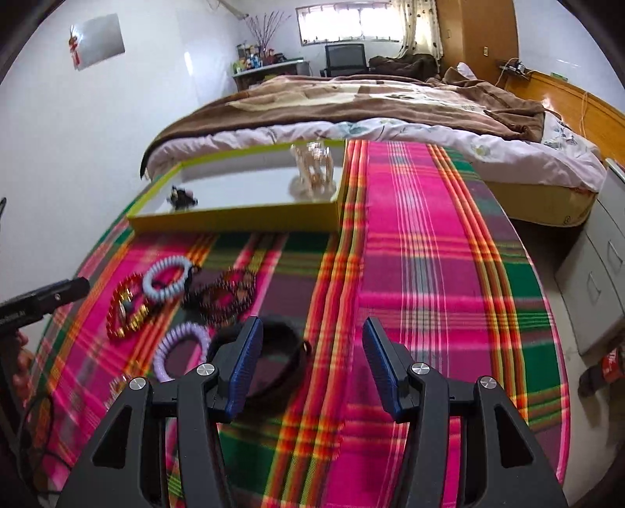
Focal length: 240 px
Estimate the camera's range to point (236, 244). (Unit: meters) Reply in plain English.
From the lens, point (236, 244) is about 0.223 meters away.
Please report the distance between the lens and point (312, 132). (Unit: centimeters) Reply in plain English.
The distance from the camera to point (312, 132) is 58.6 centimeters.
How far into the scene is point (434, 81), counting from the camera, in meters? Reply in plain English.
Measured from the camera, point (434, 81) is 1.296 meters away.
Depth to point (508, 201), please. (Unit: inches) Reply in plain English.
From the lens, point (508, 201) is about 21.0 inches away.
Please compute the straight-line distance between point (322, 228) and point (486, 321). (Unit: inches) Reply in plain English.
The distance from point (322, 228) to point (486, 321) is 6.1 inches.
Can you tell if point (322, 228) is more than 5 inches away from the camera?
Yes.
